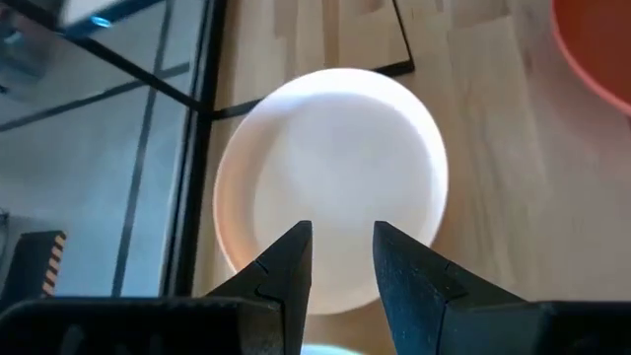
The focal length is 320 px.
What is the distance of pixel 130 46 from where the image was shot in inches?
85.55

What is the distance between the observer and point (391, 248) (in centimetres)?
8.5

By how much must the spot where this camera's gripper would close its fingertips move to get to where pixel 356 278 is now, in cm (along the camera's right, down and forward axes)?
(1.8, 5.1, 11.8)

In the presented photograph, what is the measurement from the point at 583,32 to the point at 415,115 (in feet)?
0.36

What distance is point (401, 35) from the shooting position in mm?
269

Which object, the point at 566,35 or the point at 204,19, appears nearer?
the point at 566,35

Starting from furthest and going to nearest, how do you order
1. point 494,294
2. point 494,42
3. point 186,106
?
point 186,106, point 494,42, point 494,294

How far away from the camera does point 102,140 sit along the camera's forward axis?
199.8 centimetres

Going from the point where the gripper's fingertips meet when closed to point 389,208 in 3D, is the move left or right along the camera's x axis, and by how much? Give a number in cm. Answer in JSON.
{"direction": "right", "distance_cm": 4.2}

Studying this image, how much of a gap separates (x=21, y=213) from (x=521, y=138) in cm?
291.5

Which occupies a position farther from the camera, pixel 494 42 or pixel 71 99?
pixel 71 99

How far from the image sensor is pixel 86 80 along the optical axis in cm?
230.9

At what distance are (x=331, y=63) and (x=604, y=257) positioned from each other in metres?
0.24

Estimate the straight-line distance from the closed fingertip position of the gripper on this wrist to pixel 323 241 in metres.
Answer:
0.14

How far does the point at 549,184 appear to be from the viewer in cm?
19.4

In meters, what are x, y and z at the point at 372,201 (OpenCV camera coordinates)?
(0.041, 0.016, 0.239)

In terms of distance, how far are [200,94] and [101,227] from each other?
182.9 centimetres

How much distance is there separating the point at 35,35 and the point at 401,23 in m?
3.81

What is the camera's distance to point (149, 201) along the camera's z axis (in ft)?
5.43

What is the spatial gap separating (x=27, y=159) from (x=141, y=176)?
133.4cm

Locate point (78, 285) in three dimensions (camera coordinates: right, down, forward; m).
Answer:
(-1.290, 0.568, 1.702)

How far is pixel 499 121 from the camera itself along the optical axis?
0.711 ft

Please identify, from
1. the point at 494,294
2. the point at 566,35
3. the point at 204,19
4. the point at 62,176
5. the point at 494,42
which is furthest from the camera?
the point at 62,176

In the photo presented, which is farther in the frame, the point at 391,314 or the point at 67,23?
the point at 67,23

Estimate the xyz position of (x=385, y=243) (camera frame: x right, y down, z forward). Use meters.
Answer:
(0.019, 0.018, 0.090)

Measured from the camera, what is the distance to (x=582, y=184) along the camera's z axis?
0.19 metres

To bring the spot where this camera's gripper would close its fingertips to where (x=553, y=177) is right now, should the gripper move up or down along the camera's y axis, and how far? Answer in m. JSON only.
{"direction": "up", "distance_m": 0.020}
